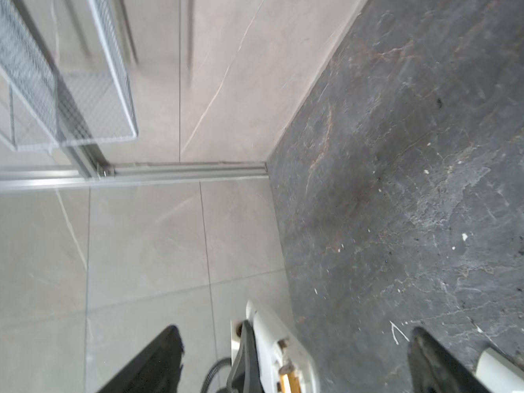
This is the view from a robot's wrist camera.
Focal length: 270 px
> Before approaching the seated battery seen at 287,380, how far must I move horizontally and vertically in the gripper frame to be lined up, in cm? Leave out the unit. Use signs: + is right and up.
(-0.3, -5.8)
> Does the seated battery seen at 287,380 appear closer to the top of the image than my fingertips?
no
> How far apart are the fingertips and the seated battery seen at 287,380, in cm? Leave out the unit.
6.1
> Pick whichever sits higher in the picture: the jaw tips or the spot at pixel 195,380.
the jaw tips
